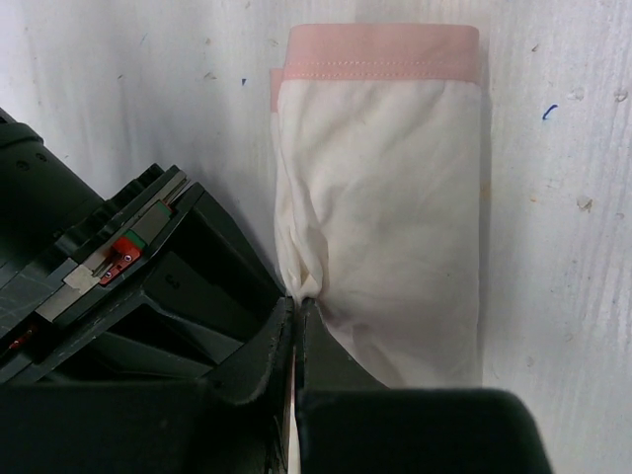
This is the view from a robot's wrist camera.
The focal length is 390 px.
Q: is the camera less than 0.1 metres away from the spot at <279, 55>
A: Nope.
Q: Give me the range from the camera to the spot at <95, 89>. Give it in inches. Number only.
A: 8.6
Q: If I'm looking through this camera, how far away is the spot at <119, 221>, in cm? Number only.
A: 11.8
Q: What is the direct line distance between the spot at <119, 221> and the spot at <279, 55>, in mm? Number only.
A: 92
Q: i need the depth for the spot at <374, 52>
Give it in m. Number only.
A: 0.127
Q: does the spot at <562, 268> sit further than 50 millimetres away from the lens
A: Yep.
